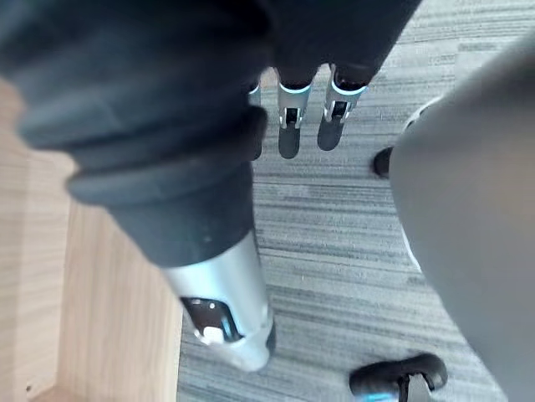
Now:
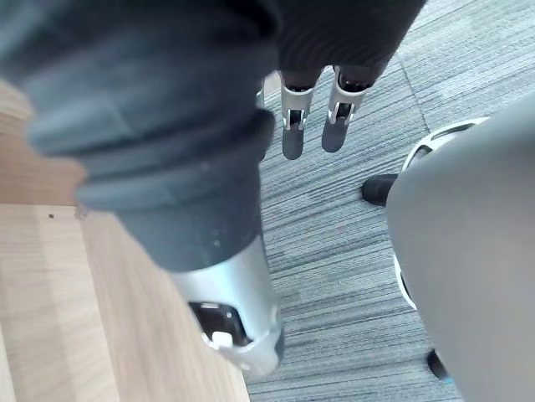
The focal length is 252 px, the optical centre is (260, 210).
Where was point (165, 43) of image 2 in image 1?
on the gripper
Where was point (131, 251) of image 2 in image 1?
hidden
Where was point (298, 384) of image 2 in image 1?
hidden
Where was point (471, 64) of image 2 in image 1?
hidden
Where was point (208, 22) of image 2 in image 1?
on the gripper
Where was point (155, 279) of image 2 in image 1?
hidden
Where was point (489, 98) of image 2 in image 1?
hidden
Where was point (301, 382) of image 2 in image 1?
hidden
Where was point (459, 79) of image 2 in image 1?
hidden
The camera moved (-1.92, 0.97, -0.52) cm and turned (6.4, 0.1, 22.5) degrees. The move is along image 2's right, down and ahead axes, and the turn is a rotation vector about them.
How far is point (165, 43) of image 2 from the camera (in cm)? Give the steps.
Match in image 1: it moves with the camera, so can't triangulate
Depth: about 4.4 cm
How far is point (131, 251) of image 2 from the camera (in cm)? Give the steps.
Match in image 1: hidden, so can't triangulate
Depth: about 68.4 cm
